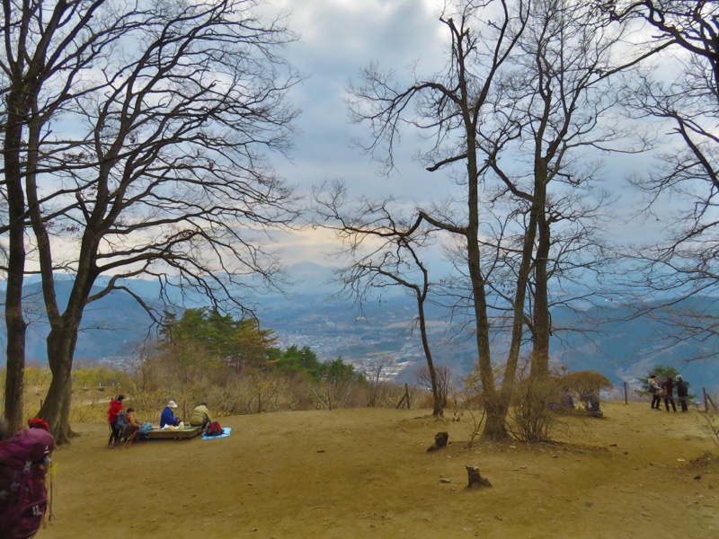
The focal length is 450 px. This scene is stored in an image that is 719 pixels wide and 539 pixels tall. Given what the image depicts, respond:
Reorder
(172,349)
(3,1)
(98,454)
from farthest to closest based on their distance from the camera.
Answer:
(172,349)
(98,454)
(3,1)

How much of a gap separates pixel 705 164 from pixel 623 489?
6.88m

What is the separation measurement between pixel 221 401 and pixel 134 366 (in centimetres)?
873

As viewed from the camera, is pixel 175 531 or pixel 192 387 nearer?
pixel 175 531

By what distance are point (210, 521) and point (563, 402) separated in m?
10.1

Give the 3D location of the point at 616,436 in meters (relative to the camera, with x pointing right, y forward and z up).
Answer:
(6.69, 11.63, -4.33)

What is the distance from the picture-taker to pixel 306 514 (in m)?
6.36

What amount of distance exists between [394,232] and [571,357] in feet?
22.1

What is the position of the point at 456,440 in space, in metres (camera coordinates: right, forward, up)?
(2.37, 10.96, -4.19)

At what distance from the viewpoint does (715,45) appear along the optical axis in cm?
718

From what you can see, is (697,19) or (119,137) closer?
(697,19)

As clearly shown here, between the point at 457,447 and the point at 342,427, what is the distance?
4.86m

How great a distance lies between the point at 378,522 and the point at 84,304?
390 inches

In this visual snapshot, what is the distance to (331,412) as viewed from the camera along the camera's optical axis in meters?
17.0

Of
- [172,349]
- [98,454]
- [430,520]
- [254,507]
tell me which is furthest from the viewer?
[172,349]

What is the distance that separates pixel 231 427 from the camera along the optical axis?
14125 millimetres

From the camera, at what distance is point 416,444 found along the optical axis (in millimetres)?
10883

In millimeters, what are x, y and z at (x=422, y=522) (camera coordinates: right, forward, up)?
(804, 5676, -3208)

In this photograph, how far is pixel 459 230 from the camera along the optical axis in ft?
36.8

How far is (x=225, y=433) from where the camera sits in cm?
1281

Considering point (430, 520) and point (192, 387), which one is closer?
point (430, 520)

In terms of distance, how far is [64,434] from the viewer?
39.3 ft

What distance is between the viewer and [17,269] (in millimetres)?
8984
